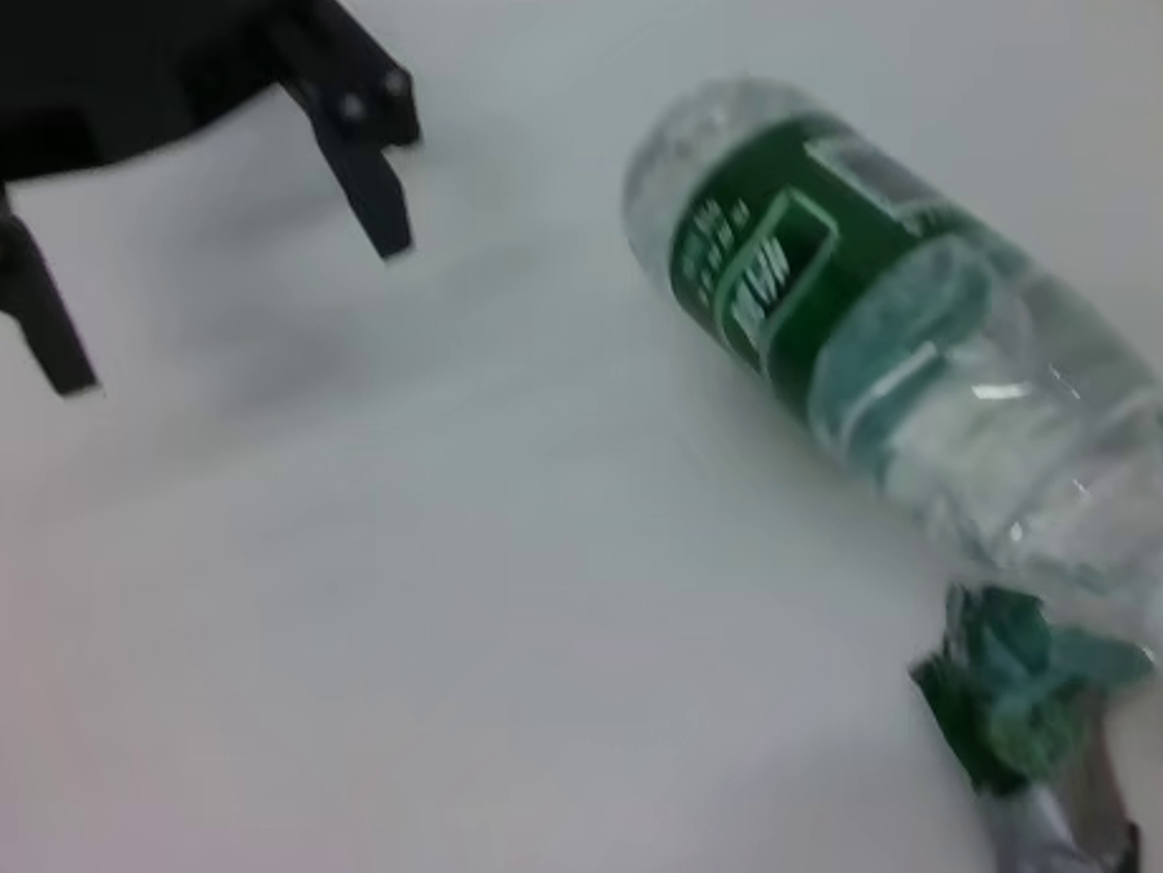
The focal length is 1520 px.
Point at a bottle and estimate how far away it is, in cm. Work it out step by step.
Pixel: (934, 359)
Opposite edges: (881, 489), (1070, 293)
Size in pixels = sqrt((1070 - 881)**2 + (489 - 293)**2) = 272 px
True size ~ 5.4 cm
Distance from the camera = focal length * true size / size in pixels = 1520 * 5.4 / 272 = 30.2 cm
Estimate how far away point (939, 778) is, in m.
0.301
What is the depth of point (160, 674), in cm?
35.5
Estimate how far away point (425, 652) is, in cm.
34.4
